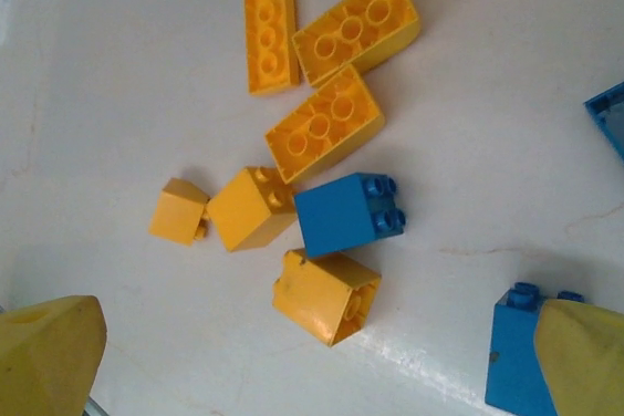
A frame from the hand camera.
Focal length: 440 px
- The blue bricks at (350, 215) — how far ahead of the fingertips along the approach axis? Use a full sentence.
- The approach depth from the fingertips to the blue bricks at (350, 215) is about 0.098 meters.
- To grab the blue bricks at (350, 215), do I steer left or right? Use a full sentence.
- The side of the gripper that the blue bricks at (350, 215) is on is the right.
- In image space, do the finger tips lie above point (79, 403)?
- Yes.
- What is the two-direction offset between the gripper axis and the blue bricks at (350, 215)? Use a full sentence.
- Aligning the claw with the blue bricks at (350, 215) in the end effector's frame takes 0.014 meters to the right and 0.038 meters down.
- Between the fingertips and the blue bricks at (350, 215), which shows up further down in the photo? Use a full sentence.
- The fingertips are further down in the photo.
